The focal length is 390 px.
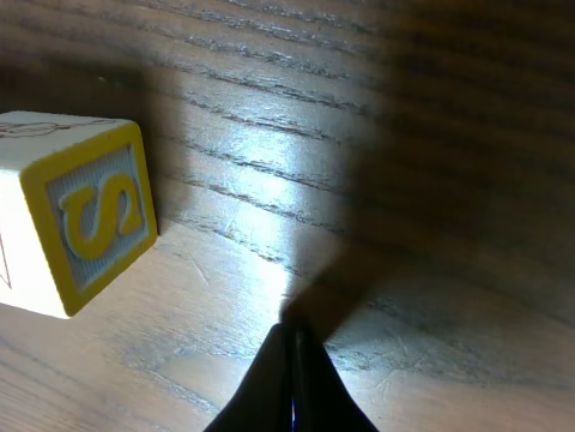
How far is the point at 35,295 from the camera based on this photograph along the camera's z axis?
0.07 m

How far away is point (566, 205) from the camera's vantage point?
6.5 cm

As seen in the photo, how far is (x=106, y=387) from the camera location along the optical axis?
0.13 m

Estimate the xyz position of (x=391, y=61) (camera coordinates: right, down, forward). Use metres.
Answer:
(0.017, -0.025, 0.062)

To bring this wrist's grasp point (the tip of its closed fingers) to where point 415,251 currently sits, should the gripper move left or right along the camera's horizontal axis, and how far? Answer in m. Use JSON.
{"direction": "right", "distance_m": 0.026}

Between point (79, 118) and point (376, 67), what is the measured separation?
6.1cm

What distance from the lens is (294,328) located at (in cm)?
9.4

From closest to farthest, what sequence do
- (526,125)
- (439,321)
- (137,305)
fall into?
(526,125) < (439,321) < (137,305)

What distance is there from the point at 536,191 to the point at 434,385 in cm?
5.1

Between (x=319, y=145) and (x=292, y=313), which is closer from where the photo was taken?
(x=319, y=145)

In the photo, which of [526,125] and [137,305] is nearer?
[526,125]

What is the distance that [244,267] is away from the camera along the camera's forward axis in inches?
3.56

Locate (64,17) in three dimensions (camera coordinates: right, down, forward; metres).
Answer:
(-0.044, -0.039, 0.075)

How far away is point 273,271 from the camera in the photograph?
0.09m

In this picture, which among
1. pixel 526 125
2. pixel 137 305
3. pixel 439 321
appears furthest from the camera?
pixel 137 305

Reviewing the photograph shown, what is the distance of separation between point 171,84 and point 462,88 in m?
0.05

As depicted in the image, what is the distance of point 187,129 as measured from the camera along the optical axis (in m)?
0.08

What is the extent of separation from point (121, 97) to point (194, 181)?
0.073 ft

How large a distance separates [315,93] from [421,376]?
0.224 feet

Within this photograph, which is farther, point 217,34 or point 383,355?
point 383,355

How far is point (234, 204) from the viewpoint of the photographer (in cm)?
8.3

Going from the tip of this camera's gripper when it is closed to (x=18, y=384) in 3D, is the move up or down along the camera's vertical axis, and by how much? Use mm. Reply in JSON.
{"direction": "down", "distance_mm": 32}

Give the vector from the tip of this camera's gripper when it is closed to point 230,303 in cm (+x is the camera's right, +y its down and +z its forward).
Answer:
(-1.4, -1.3, 0.2)

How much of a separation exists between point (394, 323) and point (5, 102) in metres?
0.10

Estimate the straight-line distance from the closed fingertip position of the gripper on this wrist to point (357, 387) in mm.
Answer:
20

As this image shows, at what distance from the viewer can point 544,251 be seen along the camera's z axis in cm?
6.9

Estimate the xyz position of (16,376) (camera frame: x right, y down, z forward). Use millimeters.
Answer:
(-105, 62, 149)
